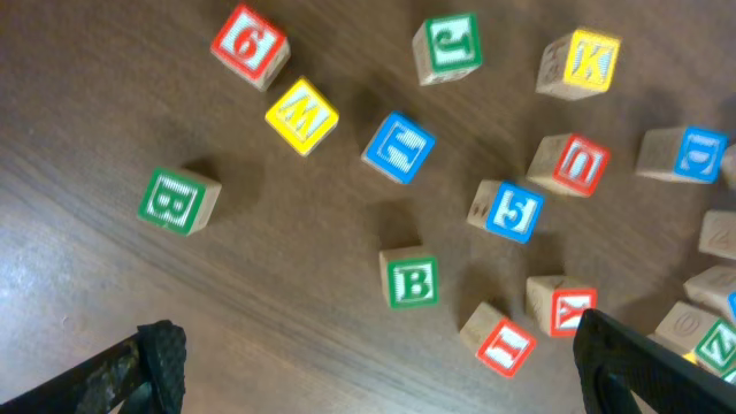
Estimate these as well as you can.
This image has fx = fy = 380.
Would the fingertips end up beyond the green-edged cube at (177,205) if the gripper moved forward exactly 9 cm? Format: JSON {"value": false}
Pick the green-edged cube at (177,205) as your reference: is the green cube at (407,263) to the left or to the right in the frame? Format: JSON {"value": "right"}
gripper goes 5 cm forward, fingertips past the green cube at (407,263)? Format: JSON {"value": false}
